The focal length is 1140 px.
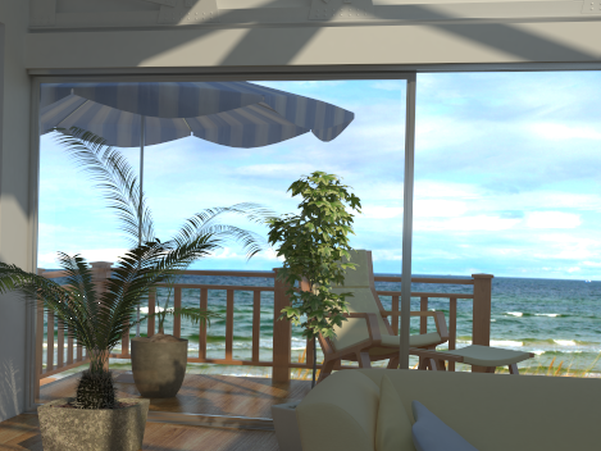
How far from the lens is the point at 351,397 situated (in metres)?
3.31

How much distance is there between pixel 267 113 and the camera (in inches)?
250

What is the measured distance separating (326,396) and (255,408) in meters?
3.19

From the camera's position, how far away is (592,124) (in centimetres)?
1248

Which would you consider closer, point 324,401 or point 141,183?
point 324,401

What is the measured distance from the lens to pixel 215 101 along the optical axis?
6.38 m

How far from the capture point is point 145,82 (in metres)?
6.44

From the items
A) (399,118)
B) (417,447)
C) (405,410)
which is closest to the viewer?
(417,447)

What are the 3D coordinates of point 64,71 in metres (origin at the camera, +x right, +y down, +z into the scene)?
(-1.35, -0.89, 6.42)

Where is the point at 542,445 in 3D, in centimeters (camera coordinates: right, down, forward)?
(75, 68, 363)

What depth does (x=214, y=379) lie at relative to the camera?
20.9 feet

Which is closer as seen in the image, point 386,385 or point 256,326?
point 386,385

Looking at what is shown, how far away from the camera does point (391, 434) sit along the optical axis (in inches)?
125

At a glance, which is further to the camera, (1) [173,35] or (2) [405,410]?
(1) [173,35]

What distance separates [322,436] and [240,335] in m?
3.27

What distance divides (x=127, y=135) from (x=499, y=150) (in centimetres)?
692

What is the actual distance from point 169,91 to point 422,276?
22.0 feet

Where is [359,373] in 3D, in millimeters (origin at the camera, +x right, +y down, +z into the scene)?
(192, 489, 3794)

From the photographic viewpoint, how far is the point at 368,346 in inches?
246

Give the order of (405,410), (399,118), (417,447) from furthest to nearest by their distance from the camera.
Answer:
(399,118)
(405,410)
(417,447)

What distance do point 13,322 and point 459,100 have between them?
24.3 ft

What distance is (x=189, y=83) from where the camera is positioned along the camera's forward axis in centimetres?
640

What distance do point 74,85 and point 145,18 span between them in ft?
1.88
